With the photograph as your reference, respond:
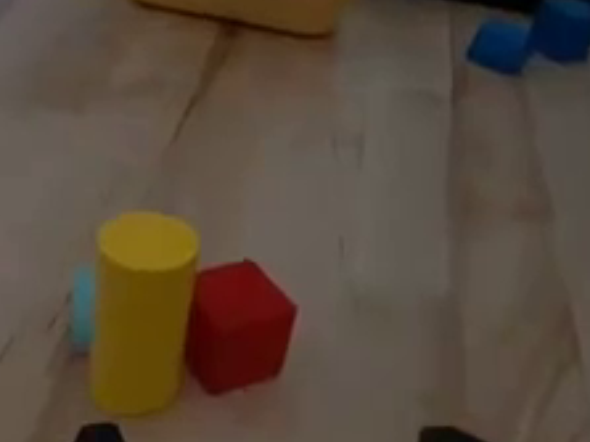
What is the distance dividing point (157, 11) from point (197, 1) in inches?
1.06

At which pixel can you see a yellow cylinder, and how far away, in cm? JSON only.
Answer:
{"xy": [144, 308], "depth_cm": 24.0}

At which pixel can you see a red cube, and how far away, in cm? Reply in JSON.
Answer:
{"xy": [242, 326], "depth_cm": 26.6}

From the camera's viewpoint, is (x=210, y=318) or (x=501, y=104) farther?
(x=501, y=104)

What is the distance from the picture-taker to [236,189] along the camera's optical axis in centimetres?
38.6

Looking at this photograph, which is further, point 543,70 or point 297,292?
point 543,70

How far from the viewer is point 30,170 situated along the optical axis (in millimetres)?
369

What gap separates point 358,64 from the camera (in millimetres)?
522

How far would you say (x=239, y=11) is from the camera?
529mm

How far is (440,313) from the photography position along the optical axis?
1.109 ft

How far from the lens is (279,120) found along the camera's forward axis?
44.8cm

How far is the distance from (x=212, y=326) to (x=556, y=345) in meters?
0.14

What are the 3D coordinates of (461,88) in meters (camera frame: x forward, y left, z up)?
(0.517, -0.094, 0.074)

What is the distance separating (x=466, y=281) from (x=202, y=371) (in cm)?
13.1

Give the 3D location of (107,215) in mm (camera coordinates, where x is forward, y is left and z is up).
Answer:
(352, 78, 2)

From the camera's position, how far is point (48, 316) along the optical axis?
11.62 inches

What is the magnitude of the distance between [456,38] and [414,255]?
257mm

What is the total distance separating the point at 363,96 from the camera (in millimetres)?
486

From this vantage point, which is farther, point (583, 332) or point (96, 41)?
point (96, 41)
